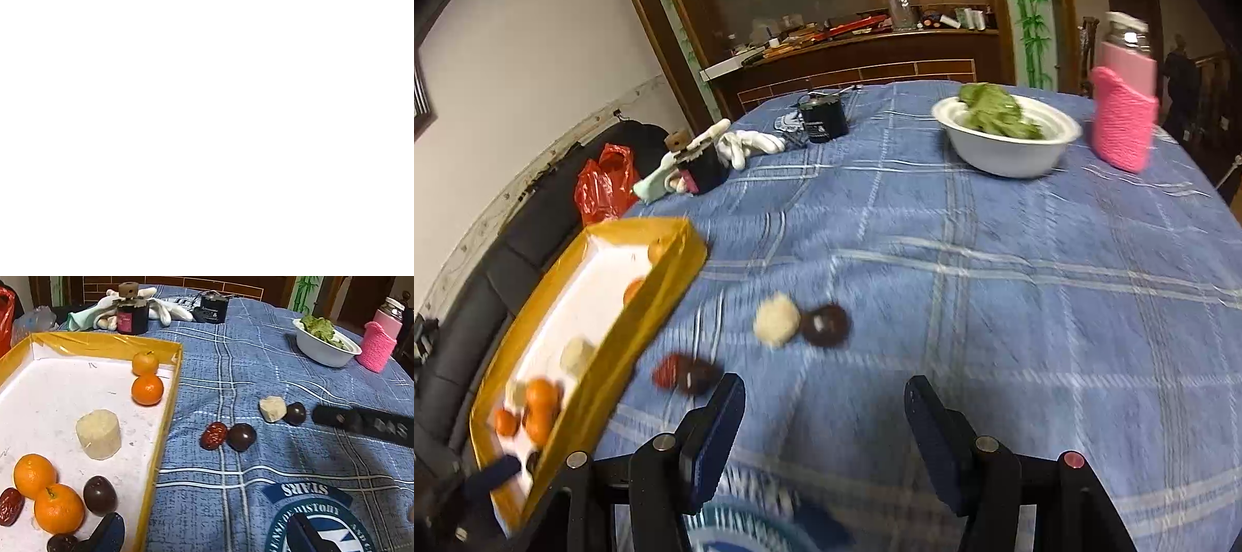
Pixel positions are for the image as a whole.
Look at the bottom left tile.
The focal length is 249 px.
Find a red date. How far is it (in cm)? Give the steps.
Location: (213, 435)
Endpoints: (205, 449), (222, 423)
Size in the image = sqrt((222 - 205)^2 + (449 - 423)^2) = 31 px
Physical size ≈ 3.0 cm
Depth = focal length * physical size / size in the image = 249 * 3.0 / 31 = 24.1 cm
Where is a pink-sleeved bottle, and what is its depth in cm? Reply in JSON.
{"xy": [381, 340], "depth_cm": 41.5}
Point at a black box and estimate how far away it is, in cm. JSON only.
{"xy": [213, 307], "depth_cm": 44.6}
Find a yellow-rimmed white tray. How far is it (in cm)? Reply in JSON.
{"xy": [101, 344], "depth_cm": 28.9}
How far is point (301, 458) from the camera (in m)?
0.245
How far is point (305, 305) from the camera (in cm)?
120.9
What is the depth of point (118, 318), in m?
0.365
